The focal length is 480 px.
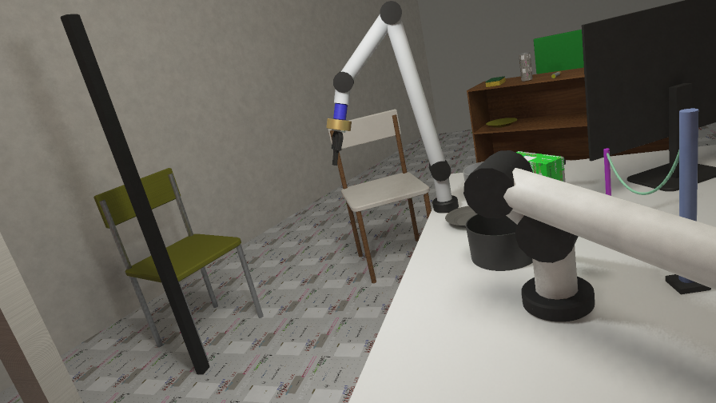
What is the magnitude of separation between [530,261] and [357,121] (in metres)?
1.789

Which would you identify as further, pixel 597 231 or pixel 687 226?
pixel 597 231

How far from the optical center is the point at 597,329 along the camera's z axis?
0.878 meters

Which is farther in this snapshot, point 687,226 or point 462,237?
point 462,237

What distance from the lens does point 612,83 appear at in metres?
1.305

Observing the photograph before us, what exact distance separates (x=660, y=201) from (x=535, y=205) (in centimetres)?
71.9

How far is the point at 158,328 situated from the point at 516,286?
2.249 m

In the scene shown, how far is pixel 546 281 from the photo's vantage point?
930 mm

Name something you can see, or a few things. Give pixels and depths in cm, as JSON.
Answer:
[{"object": "monitor", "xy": [650, 81], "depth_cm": 133.9}]

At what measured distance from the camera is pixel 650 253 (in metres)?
0.682

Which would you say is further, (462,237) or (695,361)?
(462,237)

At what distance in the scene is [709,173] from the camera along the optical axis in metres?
1.406

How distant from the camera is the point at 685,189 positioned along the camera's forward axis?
871mm

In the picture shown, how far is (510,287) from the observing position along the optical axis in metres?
1.072

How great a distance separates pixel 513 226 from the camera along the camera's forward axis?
1263 millimetres

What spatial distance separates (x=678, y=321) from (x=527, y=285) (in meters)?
0.266

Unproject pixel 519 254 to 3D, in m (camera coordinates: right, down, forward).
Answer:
(0.384, 0.126, 1.129)

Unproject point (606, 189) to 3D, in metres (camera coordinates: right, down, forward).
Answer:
(0.647, -0.032, 1.237)
